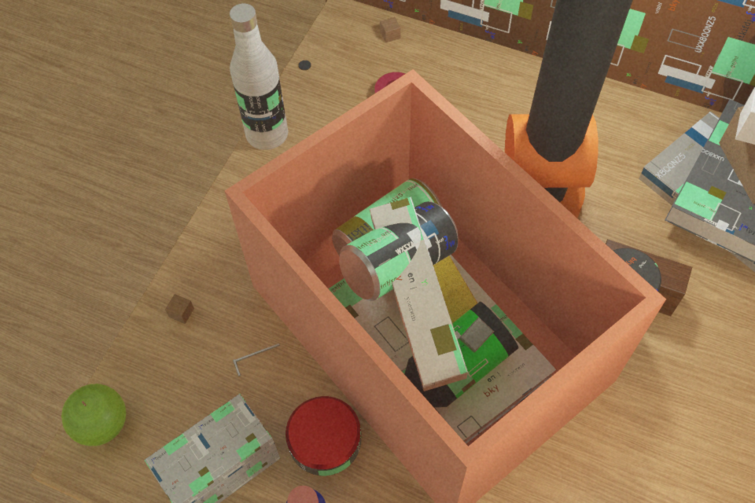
What's the minimum gripper opening that fits around the can at <323, 435>? ~8.5 centimeters.
How far back from the lens is the bottle at <256, 82>? ~109.4 centimeters.
